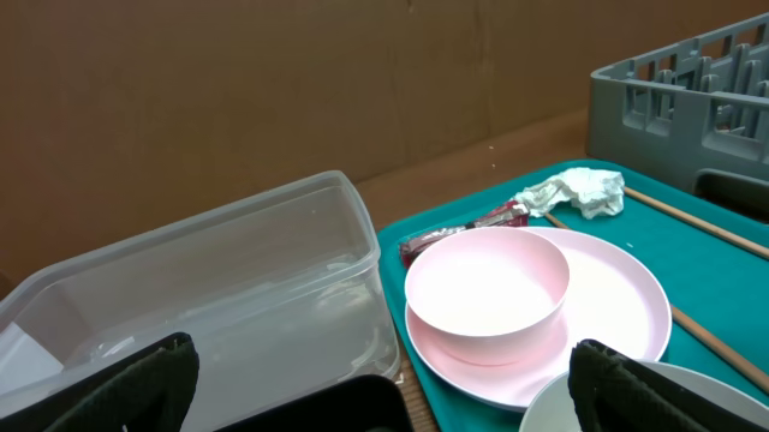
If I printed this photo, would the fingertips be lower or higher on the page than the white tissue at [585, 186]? lower
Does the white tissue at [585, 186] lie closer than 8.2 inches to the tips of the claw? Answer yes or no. no
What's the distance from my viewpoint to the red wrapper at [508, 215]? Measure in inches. 15.2 inches
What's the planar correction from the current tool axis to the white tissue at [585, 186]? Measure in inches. 7.9 inches to the right / 2.8 inches down
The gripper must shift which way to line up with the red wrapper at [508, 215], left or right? right
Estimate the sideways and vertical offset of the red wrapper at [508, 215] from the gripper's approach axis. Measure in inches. 4.8 inches to the right / 3.8 inches down
